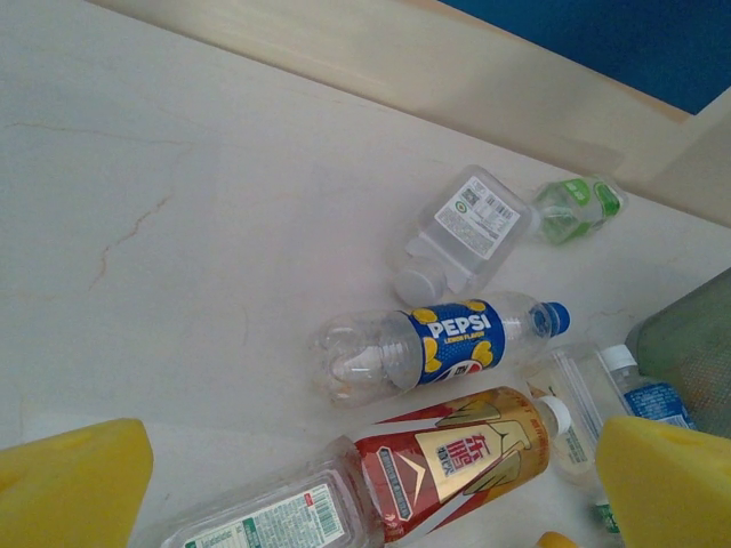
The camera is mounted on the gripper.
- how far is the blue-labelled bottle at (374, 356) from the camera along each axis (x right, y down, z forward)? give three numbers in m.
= 0.005, 0.053, 0.287
